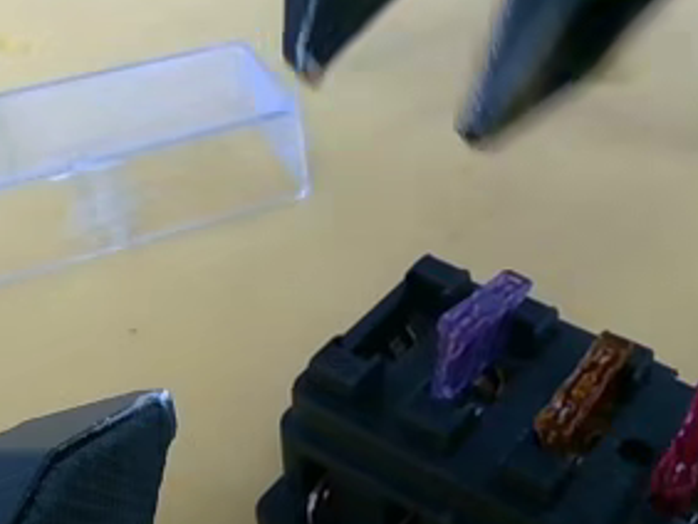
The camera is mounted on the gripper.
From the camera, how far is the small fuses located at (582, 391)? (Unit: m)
Approximately 0.137 meters.

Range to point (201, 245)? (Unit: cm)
21.1 centimeters.

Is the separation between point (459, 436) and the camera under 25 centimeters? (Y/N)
Y

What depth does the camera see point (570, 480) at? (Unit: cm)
I'd estimate 13.1 centimeters.

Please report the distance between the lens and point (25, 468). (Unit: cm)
Estimated at 7.5 centimeters.

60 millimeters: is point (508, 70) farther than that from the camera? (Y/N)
Y

